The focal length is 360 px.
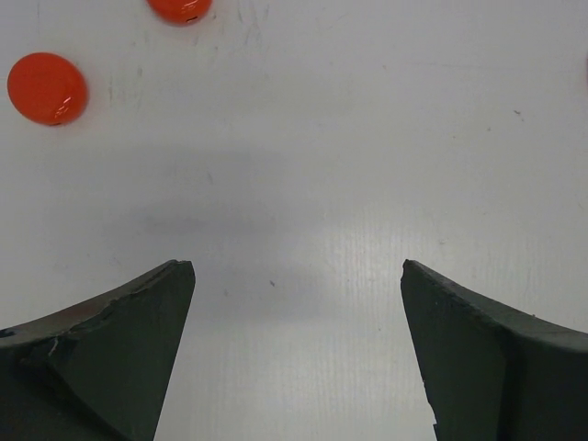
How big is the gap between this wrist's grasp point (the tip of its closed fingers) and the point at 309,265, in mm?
125

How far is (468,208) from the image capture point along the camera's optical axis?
11.12 inches

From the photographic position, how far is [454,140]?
11.11 inches

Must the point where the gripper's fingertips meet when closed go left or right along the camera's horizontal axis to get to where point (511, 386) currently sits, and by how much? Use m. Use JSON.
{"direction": "right", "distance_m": 0.043}

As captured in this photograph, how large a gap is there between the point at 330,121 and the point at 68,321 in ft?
0.761

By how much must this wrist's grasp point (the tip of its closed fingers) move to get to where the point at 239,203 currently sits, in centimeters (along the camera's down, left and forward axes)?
(-3.3, 4.1, 12.1)

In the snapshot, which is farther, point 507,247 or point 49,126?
point 507,247

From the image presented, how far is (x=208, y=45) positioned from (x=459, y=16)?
200 millimetres

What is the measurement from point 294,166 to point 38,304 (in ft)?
0.701

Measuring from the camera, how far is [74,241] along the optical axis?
262 millimetres

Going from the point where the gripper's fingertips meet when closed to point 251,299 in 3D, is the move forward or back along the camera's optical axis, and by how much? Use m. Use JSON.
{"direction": "forward", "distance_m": 0.121}

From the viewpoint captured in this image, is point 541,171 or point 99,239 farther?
point 541,171

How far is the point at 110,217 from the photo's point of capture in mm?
264

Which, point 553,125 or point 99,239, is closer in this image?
point 99,239

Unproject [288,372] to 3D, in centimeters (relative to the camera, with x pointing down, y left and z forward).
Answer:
(11.2, 0.5, 27.2)

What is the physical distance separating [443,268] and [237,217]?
0.539ft

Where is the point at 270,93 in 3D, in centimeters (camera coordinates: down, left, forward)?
(-9.9, 1.8, 27.3)

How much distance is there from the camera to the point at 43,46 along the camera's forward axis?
10.30 inches

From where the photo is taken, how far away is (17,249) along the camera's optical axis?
25.9cm

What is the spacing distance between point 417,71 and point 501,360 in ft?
0.853

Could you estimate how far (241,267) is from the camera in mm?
270

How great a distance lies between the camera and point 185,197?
0.878ft

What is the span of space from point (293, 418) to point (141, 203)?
198 mm

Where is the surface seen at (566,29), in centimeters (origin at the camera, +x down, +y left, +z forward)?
(-15.8, -22.1, 29.0)

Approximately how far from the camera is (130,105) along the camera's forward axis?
265 mm
